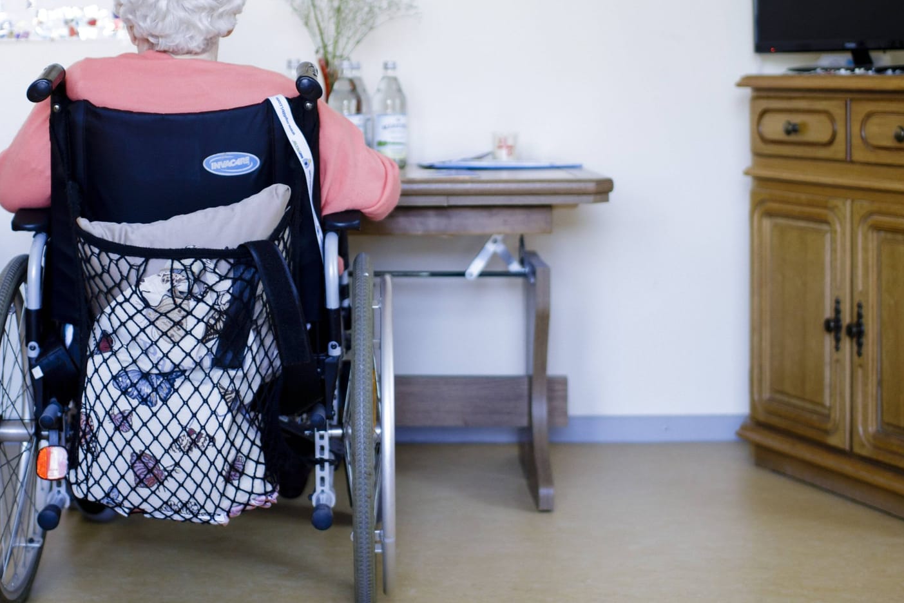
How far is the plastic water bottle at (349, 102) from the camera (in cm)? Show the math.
Endpoints: (345, 60), (368, 144)
Real size ≈ 22.2 cm
Size in the image = √((368 - 345)² + (144 - 60)²) = 87 px
Focal length ≈ 1200 px
Distance = focal length × real size / size in the image = 1200 × 22.2 / 87 = 306.2 cm
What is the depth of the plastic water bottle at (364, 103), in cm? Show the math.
Endpoints: (359, 64), (367, 143)
Real size ≈ 20.6 cm
Size in the image = √((367 - 359)² + (143 - 64)²) = 79 px
Distance = focal length × real size / size in the image = 1200 × 20.6 / 79 = 312.9 cm
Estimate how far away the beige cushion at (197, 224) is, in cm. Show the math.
Endpoints: (83, 228), (291, 193)
Real size ≈ 35.2 cm
Size in the image = √((291 - 83)² + (228 - 193)²) = 211 px
Distance = focal length × real size / size in the image = 1200 × 35.2 / 211 = 200.2 cm
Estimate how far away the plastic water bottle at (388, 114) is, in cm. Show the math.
Endpoints: (390, 61), (390, 158)
Real size ≈ 24.5 cm
Size in the image = 158 - 61 = 97 px
Distance = focal length × real size / size in the image = 1200 × 24.5 / 97 = 303.1 cm
